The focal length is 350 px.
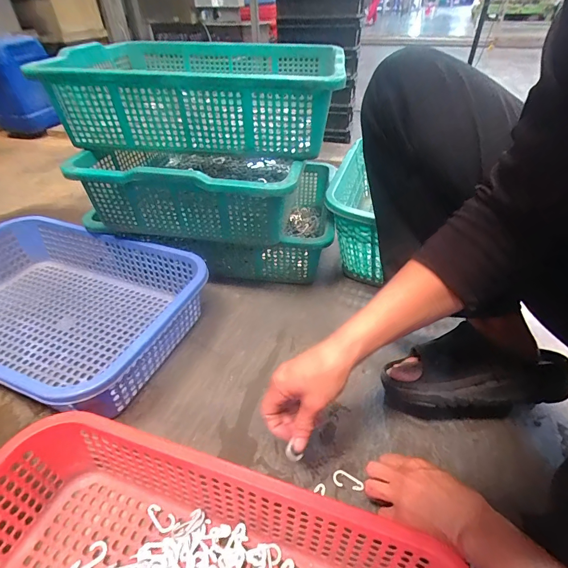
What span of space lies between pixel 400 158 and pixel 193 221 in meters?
0.333

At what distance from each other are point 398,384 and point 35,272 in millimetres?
735

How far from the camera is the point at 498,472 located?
0.433 m

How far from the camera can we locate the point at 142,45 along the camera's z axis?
72.7 cm

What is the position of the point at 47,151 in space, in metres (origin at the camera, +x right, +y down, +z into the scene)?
(-1.093, -0.612, 1.631)

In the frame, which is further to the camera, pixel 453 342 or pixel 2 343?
pixel 2 343

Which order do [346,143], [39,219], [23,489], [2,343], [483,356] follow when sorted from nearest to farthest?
[23,489], [483,356], [2,343], [39,219], [346,143]

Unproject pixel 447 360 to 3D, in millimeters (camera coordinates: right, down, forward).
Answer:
(218, 101, 468)

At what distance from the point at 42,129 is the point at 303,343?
6.491 ft

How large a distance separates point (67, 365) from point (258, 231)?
36.4 cm

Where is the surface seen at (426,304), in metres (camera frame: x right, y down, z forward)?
(0.135, 0.020, 0.334)

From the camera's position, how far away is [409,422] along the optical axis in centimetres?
48.2

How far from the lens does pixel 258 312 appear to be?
0.653m

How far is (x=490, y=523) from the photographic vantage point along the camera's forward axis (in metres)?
0.299

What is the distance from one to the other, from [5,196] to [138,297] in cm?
109.9

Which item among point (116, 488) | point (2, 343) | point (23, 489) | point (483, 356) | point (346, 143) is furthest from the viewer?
point (346, 143)

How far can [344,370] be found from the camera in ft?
1.103

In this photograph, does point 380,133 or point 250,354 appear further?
point 250,354

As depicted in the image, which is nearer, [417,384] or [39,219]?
[417,384]

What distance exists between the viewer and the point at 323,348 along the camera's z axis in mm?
349

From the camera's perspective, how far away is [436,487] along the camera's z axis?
34.2 centimetres

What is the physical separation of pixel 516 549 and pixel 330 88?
53.2cm

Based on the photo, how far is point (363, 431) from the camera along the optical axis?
1.544 ft
